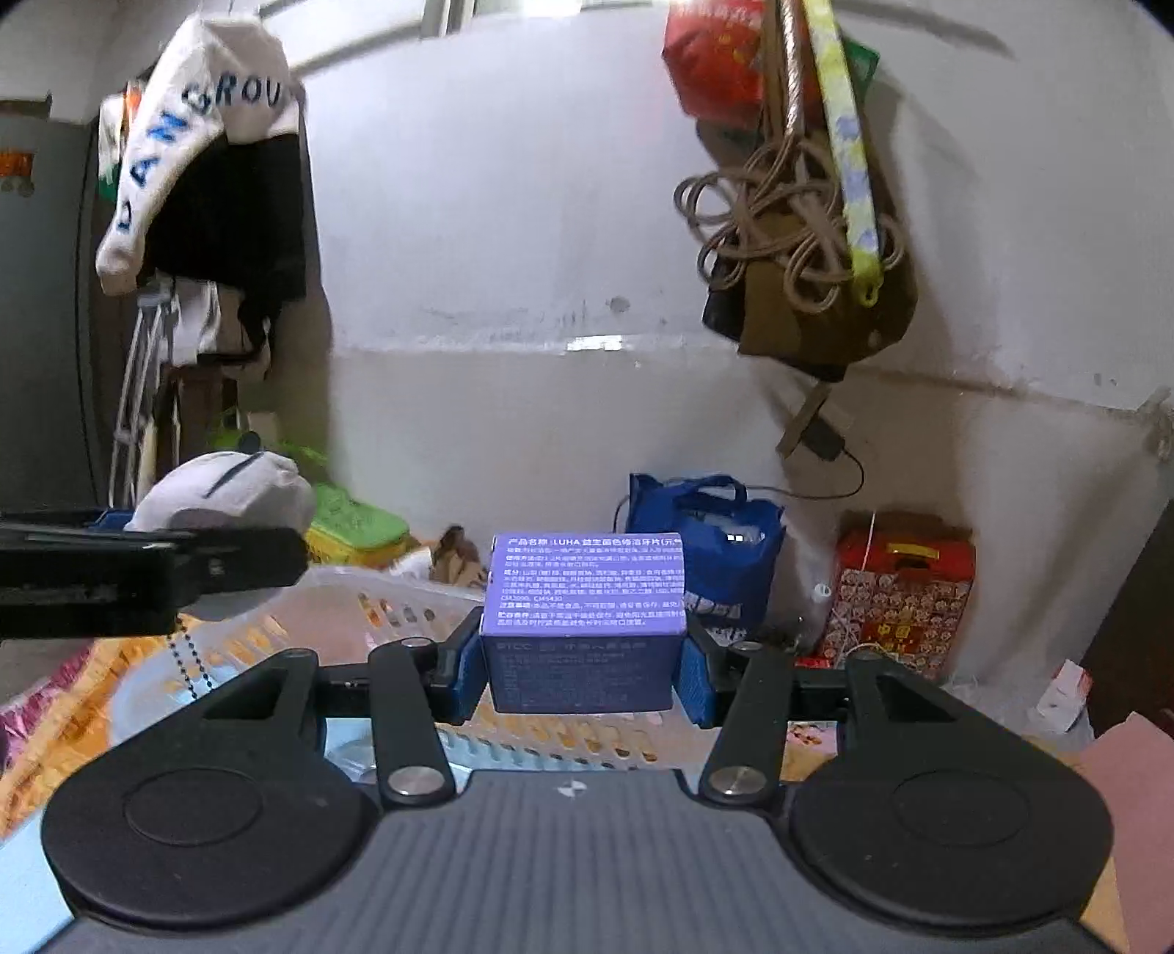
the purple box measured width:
45 millimeters
